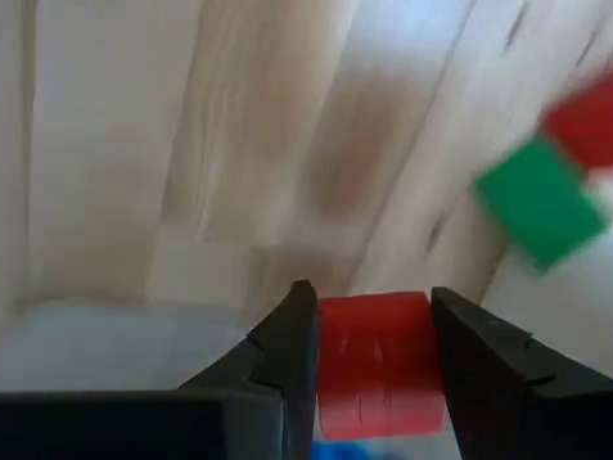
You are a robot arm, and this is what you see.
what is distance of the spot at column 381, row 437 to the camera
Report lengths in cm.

9.1 centimetres.

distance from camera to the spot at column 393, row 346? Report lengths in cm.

8.9 centimetres.

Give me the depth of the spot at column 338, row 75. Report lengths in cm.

13.5 centimetres.

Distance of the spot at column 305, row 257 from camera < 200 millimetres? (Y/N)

Y.

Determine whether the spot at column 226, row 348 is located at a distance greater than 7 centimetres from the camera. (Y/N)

Y.

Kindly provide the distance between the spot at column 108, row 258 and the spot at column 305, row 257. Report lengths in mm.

75 millimetres.

